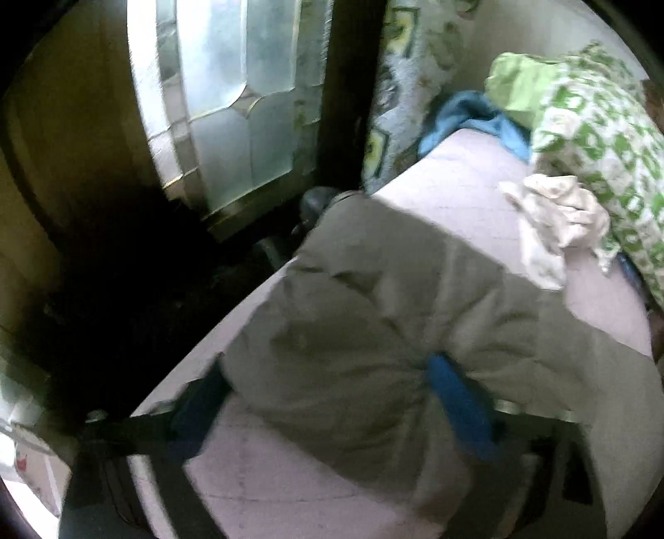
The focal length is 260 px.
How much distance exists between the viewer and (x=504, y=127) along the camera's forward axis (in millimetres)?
291

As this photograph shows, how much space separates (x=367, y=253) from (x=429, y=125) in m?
0.502

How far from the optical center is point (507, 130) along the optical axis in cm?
28.4

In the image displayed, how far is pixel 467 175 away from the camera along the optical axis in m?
0.228

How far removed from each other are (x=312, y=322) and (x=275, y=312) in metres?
0.017

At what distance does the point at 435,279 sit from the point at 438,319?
0.063 ft

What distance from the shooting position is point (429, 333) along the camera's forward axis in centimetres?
10.3

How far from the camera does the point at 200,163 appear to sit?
354mm

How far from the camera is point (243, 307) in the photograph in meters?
0.139

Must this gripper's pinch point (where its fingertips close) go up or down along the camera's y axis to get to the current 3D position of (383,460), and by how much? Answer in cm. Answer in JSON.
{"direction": "down", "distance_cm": 3.5}

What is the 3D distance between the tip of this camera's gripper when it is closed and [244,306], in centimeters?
5.4

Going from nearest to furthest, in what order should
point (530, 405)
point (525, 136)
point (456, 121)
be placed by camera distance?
point (530, 405) → point (525, 136) → point (456, 121)

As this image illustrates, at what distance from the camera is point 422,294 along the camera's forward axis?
0.356 feet

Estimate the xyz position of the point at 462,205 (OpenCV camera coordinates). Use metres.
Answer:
(0.117, -0.069, 0.196)

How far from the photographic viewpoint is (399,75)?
1.163ft

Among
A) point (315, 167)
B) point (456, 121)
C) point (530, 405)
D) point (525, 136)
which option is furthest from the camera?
point (315, 167)

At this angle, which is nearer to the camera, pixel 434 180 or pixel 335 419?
pixel 335 419

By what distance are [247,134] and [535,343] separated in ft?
1.618

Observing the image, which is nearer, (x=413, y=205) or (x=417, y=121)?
(x=413, y=205)

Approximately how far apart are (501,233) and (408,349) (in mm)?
152

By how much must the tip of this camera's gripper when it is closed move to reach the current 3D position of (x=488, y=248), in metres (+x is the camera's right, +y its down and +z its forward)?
(0.122, -0.062, 0.038)

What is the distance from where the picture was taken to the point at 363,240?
11.6 centimetres

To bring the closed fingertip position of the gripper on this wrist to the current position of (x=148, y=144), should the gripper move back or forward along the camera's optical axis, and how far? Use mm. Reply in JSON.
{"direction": "forward", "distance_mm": 121}

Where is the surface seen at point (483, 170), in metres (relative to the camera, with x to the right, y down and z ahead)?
(0.177, -0.132, 0.235)

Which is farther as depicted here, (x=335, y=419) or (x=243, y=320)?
(x=243, y=320)

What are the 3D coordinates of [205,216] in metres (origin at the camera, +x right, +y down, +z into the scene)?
(-0.241, -0.131, 0.435)

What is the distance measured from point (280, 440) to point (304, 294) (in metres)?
0.064
